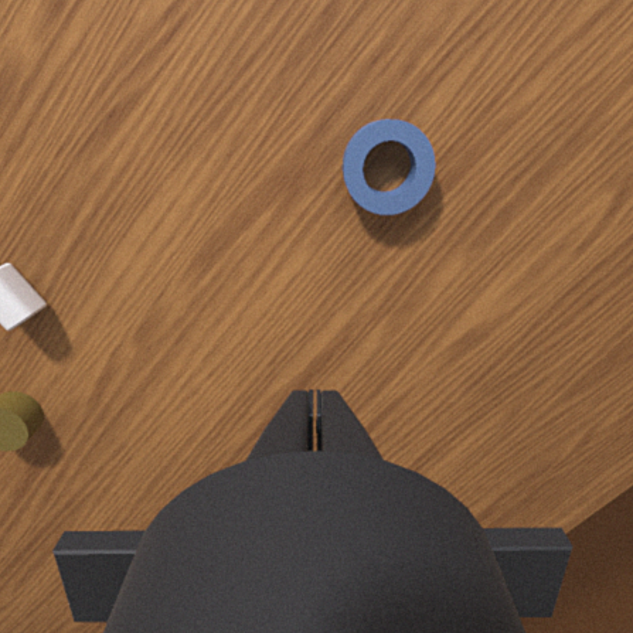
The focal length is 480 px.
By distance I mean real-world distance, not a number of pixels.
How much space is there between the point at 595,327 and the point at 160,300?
1.026ft

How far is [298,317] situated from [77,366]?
0.553 feet

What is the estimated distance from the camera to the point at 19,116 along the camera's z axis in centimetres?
29.5

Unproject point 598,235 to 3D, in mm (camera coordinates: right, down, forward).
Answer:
(189, -54, 322)

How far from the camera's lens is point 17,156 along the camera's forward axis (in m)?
0.30

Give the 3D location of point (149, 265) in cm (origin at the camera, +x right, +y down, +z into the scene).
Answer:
(-11.4, -3.5, 33.0)

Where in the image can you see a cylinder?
[9, 421]

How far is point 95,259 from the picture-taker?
329 millimetres

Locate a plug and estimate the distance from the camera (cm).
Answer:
(2, 291), 30.9 cm

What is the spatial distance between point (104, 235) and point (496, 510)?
38.0 centimetres

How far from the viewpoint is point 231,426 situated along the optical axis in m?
0.38

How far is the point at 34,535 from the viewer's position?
42.3 centimetres

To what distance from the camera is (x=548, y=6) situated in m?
0.27

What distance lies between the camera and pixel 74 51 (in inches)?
11.09

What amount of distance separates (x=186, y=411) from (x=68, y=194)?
0.571ft

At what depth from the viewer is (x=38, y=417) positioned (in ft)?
1.21
